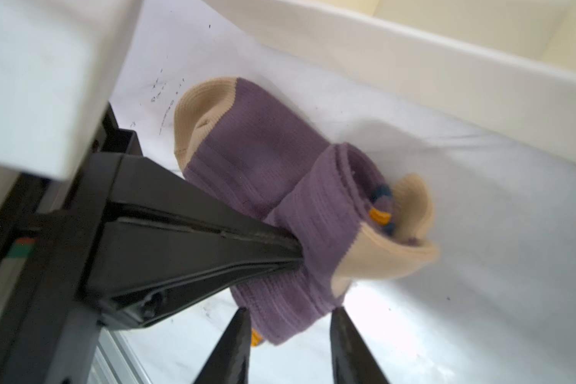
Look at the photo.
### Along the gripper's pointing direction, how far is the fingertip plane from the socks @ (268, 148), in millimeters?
79 mm.

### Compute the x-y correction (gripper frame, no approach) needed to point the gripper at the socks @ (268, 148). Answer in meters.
Left by 0.010 m / up by 0.034 m.

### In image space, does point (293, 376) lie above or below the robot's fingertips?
Below.

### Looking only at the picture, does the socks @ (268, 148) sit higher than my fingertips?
Yes.

